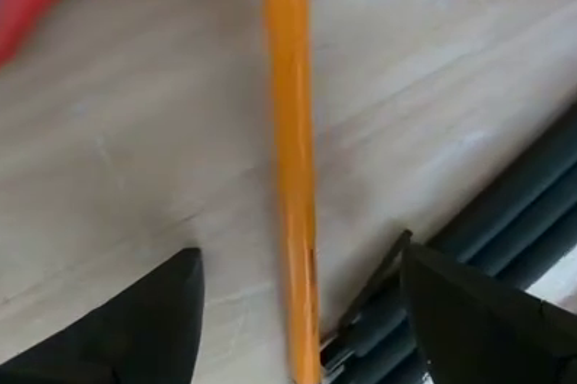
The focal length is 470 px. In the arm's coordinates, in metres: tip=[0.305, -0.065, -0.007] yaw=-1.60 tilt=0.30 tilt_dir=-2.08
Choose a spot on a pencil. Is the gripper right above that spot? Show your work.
Pencil: pixel (290, 160)
Spot straight below the gripper: (298, 259)
Offset right in the picture ≈ -0.004 m
Offset up in the picture ≈ 0.027 m
Picture right, in the arm's axes = (cos(yaw), sin(yaw)) = (cos(-1.60), sin(-1.60)) = (-0.029, -1.000)
Picture up, in the arm's axes = (-sin(yaw), cos(yaw)) = (1.000, -0.029)
Move = offset right · picture right + offset up · picture up = -0.004 · (-0.029, -1.000) + 0.027 · (1.000, -0.029) = (0.027, 0.003) m
Goal = tip + move = (0.305, -0.065) + (0.027, 0.003) = (0.332, -0.062) m
Distance to move = √(0.027² + 0.003²) = 0.027 m
Lined up (within 0.02 m)? 0.027 ≥ 0.02, so no
